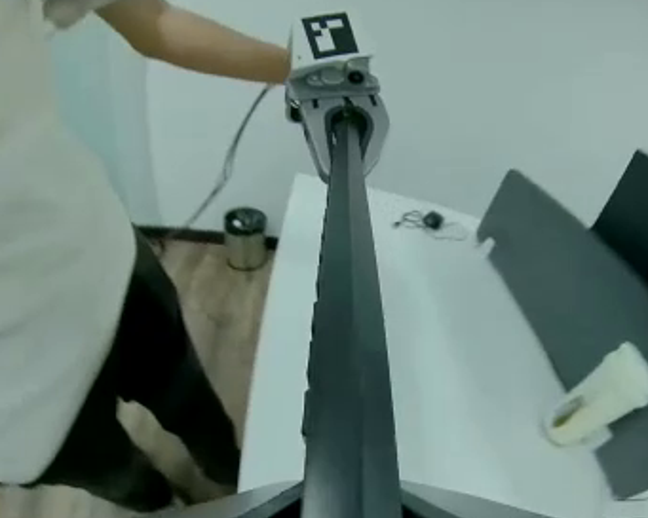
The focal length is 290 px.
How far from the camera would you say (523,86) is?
1.240 metres

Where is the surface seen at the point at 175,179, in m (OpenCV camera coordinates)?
(-0.898, -0.513, 1.728)

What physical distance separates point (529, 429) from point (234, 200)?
71.05 inches

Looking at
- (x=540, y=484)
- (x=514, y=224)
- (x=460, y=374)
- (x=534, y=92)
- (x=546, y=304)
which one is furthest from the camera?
(x=534, y=92)

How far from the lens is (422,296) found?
58.5cm

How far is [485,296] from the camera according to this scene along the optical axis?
2.068 feet

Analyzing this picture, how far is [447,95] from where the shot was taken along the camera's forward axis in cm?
130.9

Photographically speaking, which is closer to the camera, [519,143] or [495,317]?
[495,317]

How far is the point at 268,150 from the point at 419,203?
0.974m

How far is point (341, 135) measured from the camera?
1.012ft

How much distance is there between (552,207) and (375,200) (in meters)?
0.536

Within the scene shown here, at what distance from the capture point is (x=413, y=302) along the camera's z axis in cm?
56.4

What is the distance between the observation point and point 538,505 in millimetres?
238

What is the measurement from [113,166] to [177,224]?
55.6 centimetres

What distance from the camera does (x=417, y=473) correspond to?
0.928 ft

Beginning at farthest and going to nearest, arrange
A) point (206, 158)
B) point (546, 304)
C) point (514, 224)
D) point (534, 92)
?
point (206, 158) → point (534, 92) → point (514, 224) → point (546, 304)

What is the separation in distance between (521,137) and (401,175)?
70.3cm

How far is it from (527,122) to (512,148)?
0.167 metres

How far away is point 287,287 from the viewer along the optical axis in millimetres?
541

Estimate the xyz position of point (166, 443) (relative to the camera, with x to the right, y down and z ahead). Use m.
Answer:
(-0.660, 0.694, 0.930)

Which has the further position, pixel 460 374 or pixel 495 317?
pixel 495 317

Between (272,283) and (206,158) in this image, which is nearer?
(272,283)

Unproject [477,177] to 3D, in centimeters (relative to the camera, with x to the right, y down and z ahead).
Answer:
(83.7, -49.0, 150.4)
